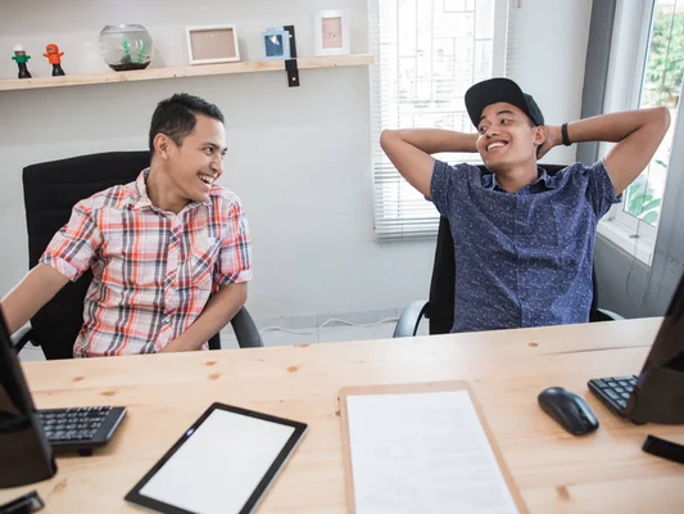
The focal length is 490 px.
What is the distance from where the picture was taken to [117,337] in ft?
4.54

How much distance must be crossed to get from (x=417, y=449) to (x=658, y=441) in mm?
371

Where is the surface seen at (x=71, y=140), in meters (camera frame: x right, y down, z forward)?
(-1.30, -0.56, 2.35)

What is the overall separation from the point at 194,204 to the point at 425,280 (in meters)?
1.61

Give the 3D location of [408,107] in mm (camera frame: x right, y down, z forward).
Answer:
(325, -729, 2397)

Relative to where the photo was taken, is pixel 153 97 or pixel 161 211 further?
pixel 153 97

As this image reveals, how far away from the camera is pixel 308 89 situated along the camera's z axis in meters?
2.35

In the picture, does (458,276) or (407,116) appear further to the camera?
(407,116)

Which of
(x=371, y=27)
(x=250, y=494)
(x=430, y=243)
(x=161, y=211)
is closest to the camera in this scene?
(x=250, y=494)

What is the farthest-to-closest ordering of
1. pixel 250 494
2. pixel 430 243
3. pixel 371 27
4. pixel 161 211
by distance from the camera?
pixel 430 243 > pixel 371 27 > pixel 161 211 > pixel 250 494

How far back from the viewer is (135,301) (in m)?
1.37

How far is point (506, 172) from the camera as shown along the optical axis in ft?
4.94

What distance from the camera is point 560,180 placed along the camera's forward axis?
149 cm

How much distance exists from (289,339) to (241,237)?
129 cm

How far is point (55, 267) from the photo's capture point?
128cm

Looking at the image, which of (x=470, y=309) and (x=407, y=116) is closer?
(x=470, y=309)

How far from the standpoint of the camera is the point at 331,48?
2.19 m

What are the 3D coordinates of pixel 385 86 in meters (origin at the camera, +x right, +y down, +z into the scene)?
(0.21, -0.81, 2.35)

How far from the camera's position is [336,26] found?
2174mm

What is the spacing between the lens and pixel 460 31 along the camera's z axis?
229cm

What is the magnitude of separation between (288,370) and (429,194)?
2.62 feet

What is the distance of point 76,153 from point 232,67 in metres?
0.91

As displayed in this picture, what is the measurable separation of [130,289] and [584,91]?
2.23 metres
